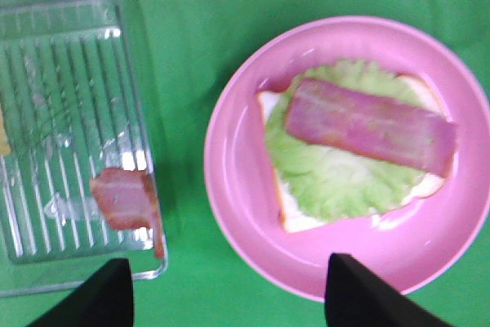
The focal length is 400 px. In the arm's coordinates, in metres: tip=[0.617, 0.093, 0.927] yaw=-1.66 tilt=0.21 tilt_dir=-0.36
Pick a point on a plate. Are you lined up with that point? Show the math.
Plate: pixel (411, 244)
Where the gripper would land: (209, 185)
Error right in the image ≈ 0.159 m
Error up in the image ≈ -0.048 m
Image right, in the arm's axes = (cos(yaw), sin(yaw)) = (cos(-1.66), sin(-1.66)) = (-0.089, -0.996)
Image up, in the arm's axes = (-sin(yaw), cos(yaw)) = (0.996, -0.089)
Move = error right · image right + error up · image up = 0.159 · (-0.089, -0.996) + (-0.048) · (0.996, -0.089) = (-0.062, -0.154) m
Target = tip + move = (0.617, 0.093) + (-0.062, -0.154) = (0.555, -0.061) m
Length of the move = √((-0.062)² + (-0.154)²) = 0.166 m
Lined up (within 0.02 m)? 0.166 ≥ 0.02, so no
